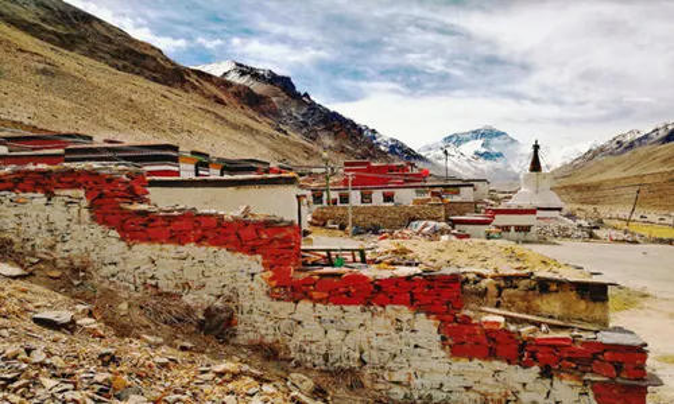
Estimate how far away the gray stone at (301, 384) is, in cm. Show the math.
Edges: (288, 375), (314, 390)
Actual span ~ 38.6 cm
Span in the image = sqrt((314 - 288)**2 + (390 - 375)**2) = 30 px
Focal length ~ 410 px
Distance from the camera = focal length * actual span / span in the image = 410 * 38.6 / 30 = 527.5 cm
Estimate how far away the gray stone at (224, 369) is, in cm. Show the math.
Edges: (210, 368), (241, 368)
Actual span ~ 35.4 cm
Span in the image = 241 - 210 = 31 px
Distance from the camera = focal length * actual span / span in the image = 410 * 35.4 / 31 = 468.2 cm
